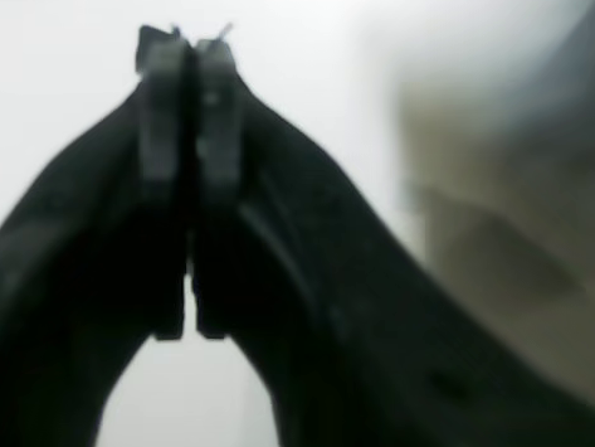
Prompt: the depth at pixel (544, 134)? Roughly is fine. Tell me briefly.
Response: 8 inches.

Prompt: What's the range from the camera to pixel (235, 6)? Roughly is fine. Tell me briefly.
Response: Depth: 8 inches.

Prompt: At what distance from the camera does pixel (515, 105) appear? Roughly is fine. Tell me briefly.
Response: It's about 8 inches away.

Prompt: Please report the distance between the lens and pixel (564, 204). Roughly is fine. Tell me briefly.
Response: It's roughly 8 inches from the lens.

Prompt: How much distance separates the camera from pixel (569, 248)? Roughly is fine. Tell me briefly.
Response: The camera is 8 inches from pixel (569, 248).

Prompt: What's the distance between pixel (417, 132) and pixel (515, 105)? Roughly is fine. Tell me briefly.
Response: About 1 inch.

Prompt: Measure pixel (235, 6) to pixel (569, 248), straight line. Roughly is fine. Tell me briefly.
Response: I get 5 inches.

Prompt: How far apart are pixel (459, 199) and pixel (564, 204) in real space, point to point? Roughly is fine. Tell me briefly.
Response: The distance is about 1 inch.

